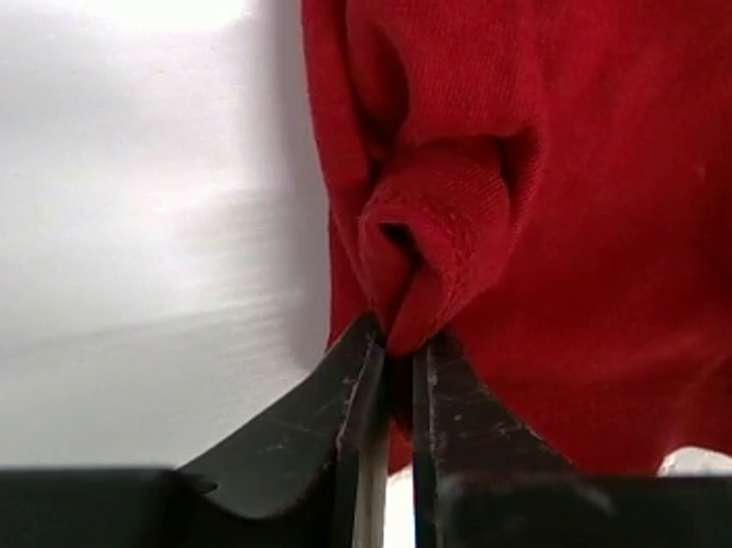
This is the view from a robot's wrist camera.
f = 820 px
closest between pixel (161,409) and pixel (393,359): pixel (393,359)
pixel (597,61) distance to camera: 14.6 cm
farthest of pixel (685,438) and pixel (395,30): pixel (685,438)
